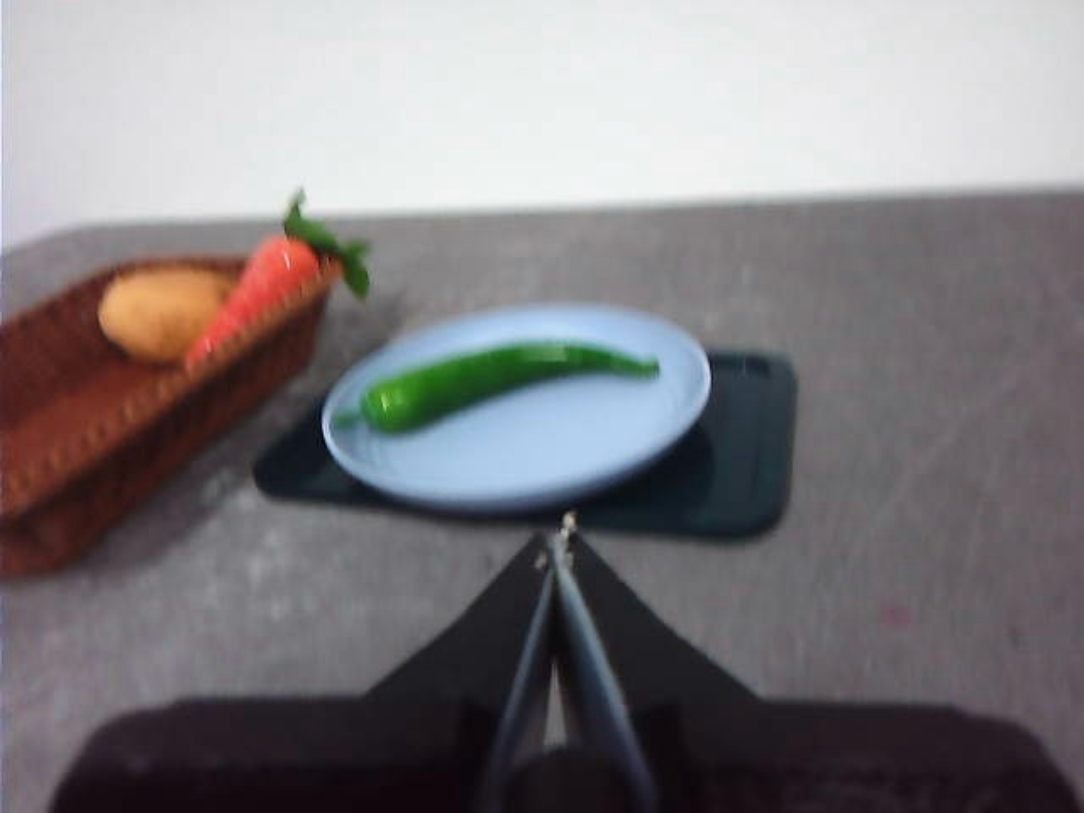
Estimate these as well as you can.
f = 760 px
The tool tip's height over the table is 5.2 inches.
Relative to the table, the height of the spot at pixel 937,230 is 0.0 inches.
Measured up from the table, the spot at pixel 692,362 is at 1.1 inches.
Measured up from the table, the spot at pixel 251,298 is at 2.4 inches.
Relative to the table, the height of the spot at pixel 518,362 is 1.0 inches.
